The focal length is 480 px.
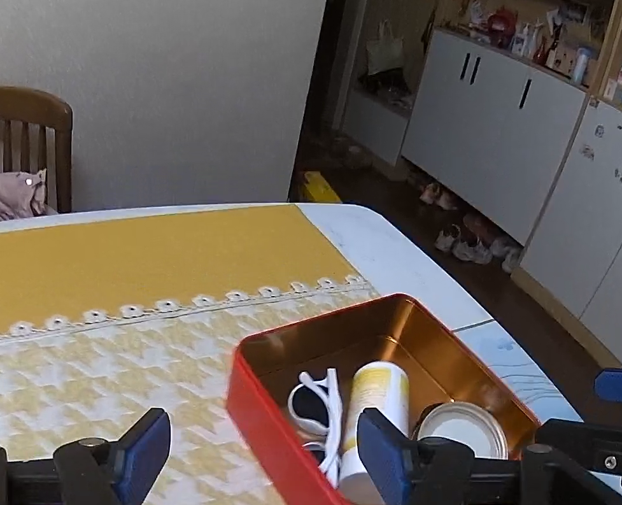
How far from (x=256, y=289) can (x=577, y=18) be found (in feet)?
7.846

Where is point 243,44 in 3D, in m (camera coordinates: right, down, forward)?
(-0.169, -0.562, 1.191)

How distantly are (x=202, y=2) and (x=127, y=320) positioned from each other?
96.5 centimetres

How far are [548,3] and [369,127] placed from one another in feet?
4.606

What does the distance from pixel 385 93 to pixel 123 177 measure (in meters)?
2.137

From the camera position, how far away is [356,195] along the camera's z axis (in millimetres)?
2581

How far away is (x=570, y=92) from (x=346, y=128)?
1.686 meters

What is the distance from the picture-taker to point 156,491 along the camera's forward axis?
28.0cm

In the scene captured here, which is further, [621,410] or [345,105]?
[345,105]

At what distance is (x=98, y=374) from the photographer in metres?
0.350

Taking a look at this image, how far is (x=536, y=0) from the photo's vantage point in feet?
6.895

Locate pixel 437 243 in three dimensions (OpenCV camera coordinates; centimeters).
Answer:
(61.0, -5.1, 225.9)

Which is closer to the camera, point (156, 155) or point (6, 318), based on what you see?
point (6, 318)

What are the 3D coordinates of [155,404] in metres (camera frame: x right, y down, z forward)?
(-0.120, 0.116, 0.342)

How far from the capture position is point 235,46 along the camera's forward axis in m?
1.184

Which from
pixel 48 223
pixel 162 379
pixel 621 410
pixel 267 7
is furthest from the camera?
pixel 621 410

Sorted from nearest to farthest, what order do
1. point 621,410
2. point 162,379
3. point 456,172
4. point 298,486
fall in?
point 298,486 → point 162,379 → point 621,410 → point 456,172

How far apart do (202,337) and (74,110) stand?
0.919 metres

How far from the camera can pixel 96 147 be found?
44.96 inches

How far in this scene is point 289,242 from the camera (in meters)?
0.578

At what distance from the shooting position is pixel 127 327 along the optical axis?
40.2 cm

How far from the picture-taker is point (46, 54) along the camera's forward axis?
93.9 cm

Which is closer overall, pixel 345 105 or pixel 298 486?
pixel 298 486
